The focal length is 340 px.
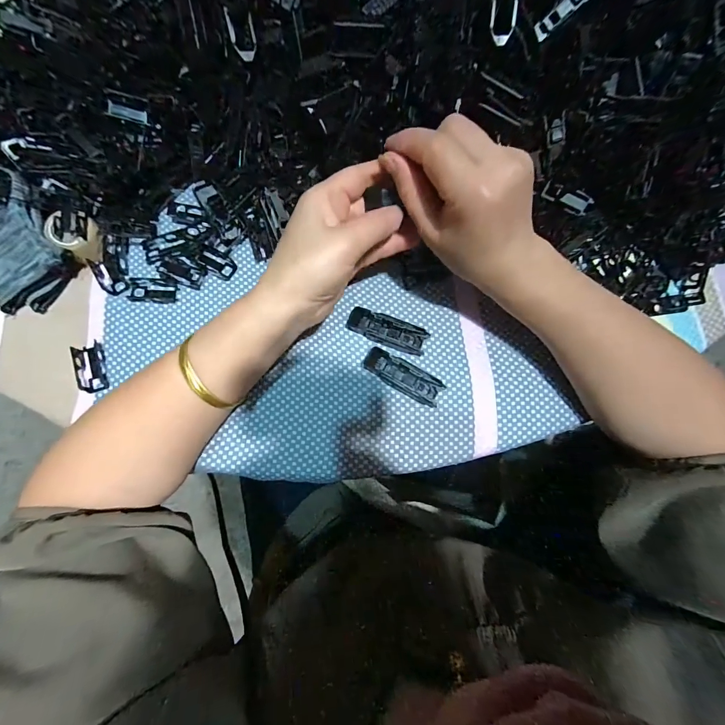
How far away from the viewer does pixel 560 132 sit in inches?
11.33

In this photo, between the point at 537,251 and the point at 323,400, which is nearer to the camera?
the point at 537,251

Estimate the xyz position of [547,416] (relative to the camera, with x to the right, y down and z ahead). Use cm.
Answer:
(15.2, 4.4, 28.0)

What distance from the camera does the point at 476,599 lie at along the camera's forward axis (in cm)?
25.5

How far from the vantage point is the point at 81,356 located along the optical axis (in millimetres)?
282

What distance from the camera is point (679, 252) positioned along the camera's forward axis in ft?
0.965

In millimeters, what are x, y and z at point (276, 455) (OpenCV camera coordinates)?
(-69, 74, 271)

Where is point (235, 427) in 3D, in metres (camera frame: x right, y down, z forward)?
(-0.102, 0.052, 0.275)

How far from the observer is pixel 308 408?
27.9 centimetres

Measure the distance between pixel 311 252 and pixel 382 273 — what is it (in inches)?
4.53

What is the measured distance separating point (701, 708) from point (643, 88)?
1.355 feet

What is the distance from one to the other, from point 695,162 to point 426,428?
32.4 cm

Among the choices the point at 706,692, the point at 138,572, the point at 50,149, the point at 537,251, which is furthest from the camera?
the point at 50,149

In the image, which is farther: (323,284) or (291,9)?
(291,9)

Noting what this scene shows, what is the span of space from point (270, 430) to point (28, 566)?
0.490 feet

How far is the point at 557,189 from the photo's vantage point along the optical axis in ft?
0.950

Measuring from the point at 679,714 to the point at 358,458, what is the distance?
0.208 metres

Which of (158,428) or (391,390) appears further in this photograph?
(391,390)

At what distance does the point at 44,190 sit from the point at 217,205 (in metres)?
0.134

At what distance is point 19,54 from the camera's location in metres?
0.270

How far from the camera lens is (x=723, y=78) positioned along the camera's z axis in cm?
27.3

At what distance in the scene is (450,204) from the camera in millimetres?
196

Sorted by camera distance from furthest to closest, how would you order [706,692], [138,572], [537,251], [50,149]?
1. [50,149]
2. [537,251]
3. [138,572]
4. [706,692]
